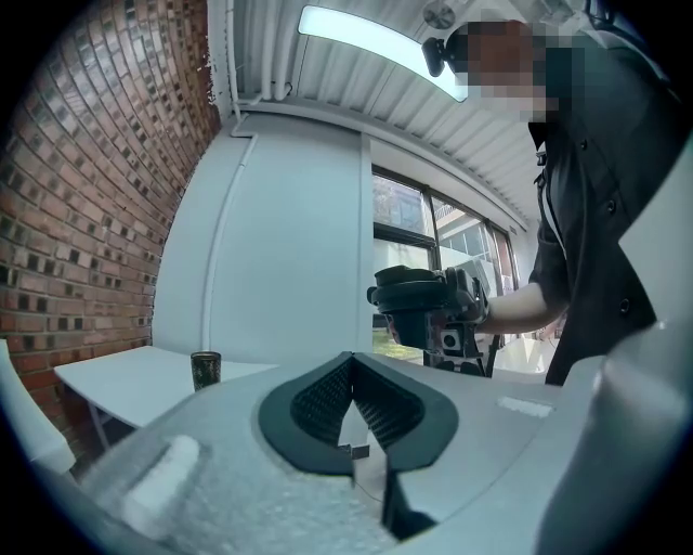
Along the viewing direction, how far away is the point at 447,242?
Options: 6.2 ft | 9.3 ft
6.2 ft
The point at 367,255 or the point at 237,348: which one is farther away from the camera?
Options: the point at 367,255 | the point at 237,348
the point at 367,255
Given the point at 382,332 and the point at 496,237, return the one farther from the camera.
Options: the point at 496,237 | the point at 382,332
the point at 496,237
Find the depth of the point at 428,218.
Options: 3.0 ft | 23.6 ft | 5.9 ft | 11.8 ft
5.9 ft
